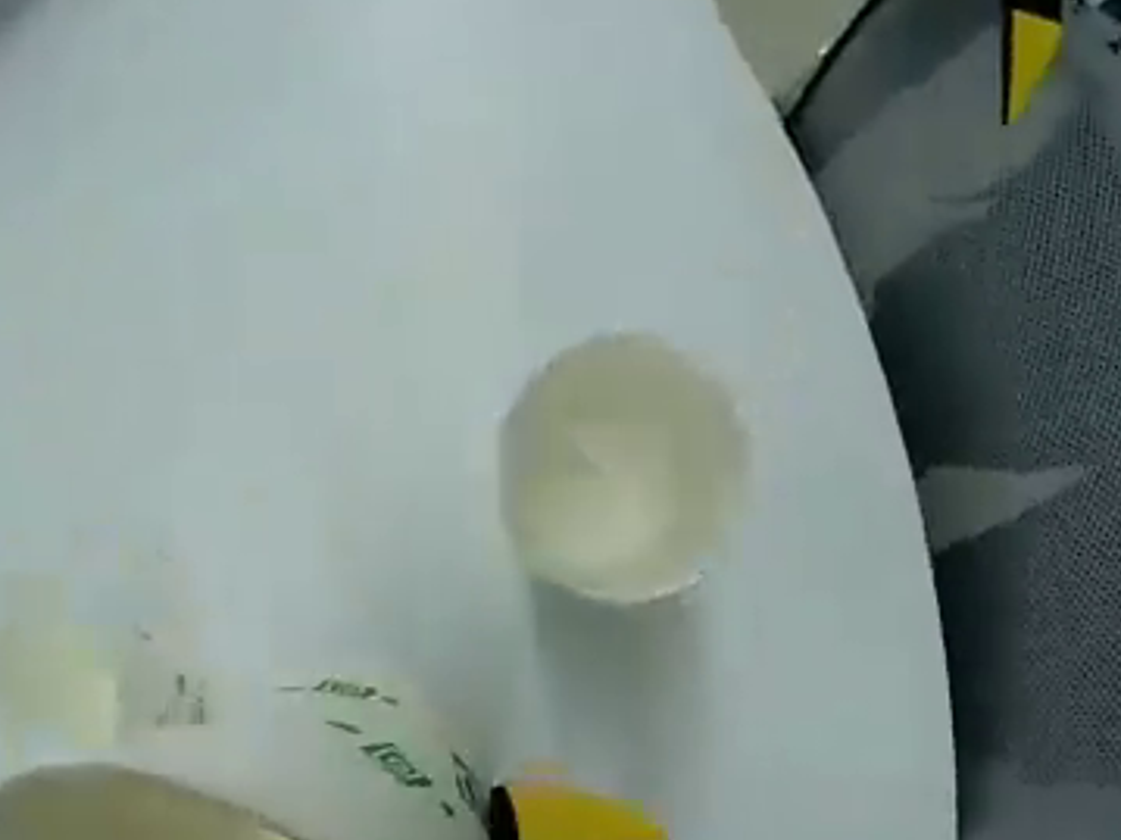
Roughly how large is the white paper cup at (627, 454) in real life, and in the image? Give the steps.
Actual span ~ 7.4 cm
Edge pixels: (553, 583), (685, 356)
Span in the image = sqrt((685 - 553)**2 + (583 - 356)**2) = 263 px
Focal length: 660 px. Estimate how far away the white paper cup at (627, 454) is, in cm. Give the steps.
Distance = focal length * actual span / span in the image = 660 * 7.4 / 263 = 18.6 cm
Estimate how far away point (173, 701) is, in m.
0.235
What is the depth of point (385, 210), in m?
0.307
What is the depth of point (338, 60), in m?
0.331
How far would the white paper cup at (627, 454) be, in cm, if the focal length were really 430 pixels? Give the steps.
Distance = focal length * actual span / span in the image = 430 * 7.4 / 263 = 12.1 cm
